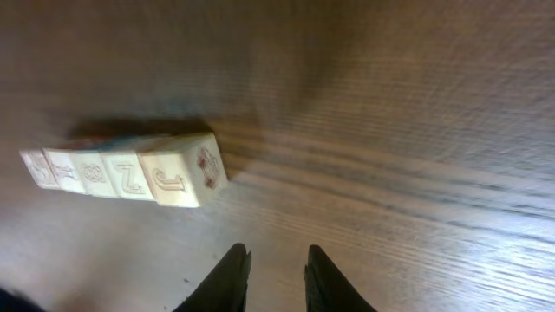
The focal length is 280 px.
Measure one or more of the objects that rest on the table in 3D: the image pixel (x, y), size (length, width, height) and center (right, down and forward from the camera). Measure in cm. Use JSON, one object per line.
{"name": "wooden letter block", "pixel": [187, 171], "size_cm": [3.3, 2.9, 3.0], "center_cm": [-4.9, 0.6, 15.5]}

